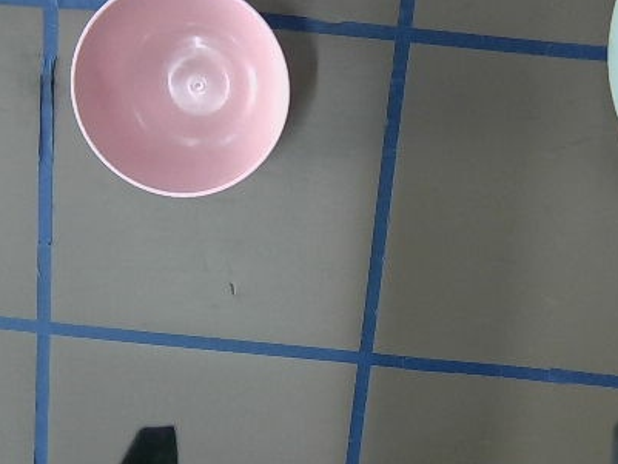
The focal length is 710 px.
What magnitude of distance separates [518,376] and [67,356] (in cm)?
33.8

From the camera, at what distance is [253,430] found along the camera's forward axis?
0.558m

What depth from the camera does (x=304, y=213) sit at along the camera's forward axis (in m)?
0.509

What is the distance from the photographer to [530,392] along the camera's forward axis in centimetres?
53.7

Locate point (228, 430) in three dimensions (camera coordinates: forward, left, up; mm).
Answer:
(559, 61, -151)

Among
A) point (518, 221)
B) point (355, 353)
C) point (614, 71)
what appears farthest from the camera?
point (355, 353)

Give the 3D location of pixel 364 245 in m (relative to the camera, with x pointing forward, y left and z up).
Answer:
(0.513, -0.040, -0.010)

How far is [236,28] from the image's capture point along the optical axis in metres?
0.447

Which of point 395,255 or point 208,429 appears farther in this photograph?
point 208,429

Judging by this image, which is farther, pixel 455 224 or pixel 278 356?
pixel 278 356

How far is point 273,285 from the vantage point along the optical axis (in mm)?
525

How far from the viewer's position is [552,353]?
0.528 meters

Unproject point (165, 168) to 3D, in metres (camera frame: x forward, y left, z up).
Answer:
(0.465, 0.093, 0.041)

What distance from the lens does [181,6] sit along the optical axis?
1.451 ft

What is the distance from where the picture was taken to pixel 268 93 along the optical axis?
458 mm

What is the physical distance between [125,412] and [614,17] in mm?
448

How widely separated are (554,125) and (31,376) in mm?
426

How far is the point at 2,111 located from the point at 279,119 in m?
0.204

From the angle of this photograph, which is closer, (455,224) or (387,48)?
(387,48)

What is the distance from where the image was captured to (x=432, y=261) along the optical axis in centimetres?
51.4

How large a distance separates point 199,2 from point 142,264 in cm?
19.6

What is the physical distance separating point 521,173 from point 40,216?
34.4 centimetres

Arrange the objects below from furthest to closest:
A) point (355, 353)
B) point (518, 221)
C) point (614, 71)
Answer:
point (355, 353), point (518, 221), point (614, 71)
